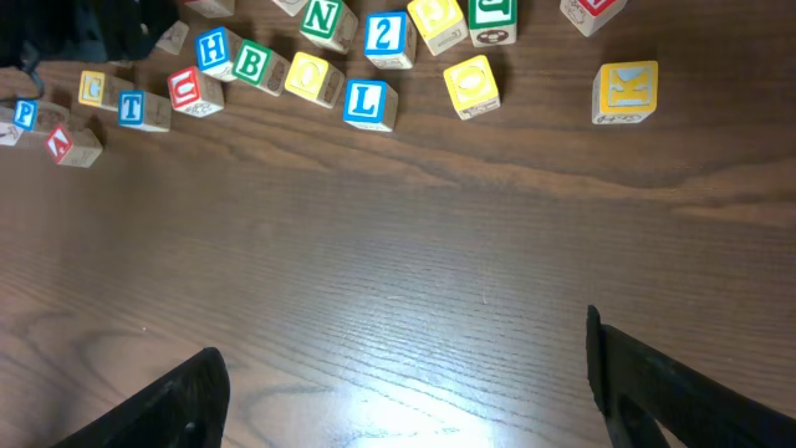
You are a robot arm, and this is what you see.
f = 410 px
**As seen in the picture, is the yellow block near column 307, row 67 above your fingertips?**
Yes.

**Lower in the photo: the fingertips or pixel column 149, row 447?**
Pixel column 149, row 447 is lower in the photo.

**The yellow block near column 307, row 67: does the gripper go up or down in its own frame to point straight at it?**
Go up.

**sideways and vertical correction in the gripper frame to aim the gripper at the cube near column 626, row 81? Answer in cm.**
It's 13.6cm right and 4.9cm up.

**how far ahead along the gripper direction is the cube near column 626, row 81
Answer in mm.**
Approximately 178mm.

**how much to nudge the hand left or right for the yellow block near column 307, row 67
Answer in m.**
It's 0.066m left.

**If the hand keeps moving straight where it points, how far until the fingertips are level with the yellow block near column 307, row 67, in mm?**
I'd say 246mm.

